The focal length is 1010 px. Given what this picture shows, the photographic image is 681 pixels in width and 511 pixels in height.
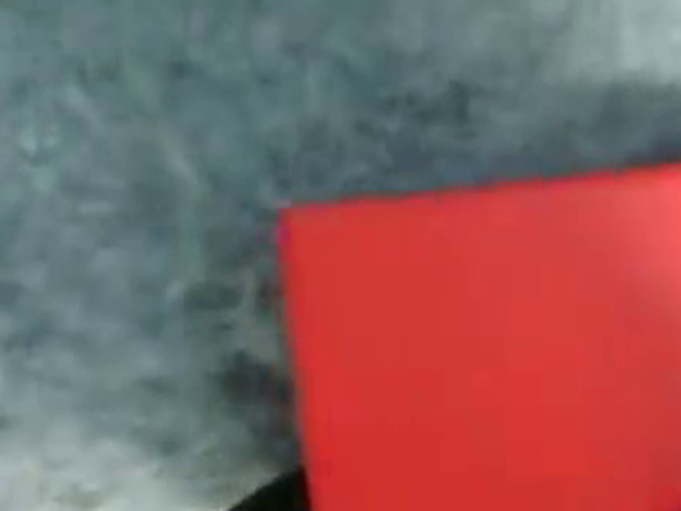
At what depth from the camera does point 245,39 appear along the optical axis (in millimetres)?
87

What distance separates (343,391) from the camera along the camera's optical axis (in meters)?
0.087

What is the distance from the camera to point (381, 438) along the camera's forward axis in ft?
0.289

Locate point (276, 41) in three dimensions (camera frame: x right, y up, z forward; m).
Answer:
(-0.005, 0.018, 0.086)

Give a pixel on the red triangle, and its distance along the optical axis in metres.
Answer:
[558, 368], 0.086 metres

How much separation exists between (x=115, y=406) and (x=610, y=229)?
0.169 feet

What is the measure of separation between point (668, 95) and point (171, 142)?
4.3cm

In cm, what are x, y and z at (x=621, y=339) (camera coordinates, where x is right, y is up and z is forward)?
(2.4, -0.7, 8.5)

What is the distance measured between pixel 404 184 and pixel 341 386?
0.019 m

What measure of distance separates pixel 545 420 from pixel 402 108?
0.098 feet

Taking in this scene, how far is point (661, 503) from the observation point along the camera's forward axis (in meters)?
0.090

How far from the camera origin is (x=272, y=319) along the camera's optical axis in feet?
0.315

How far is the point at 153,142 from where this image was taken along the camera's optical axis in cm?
9.1

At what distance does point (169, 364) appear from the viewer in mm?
99

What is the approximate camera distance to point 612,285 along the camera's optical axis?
8.4 cm
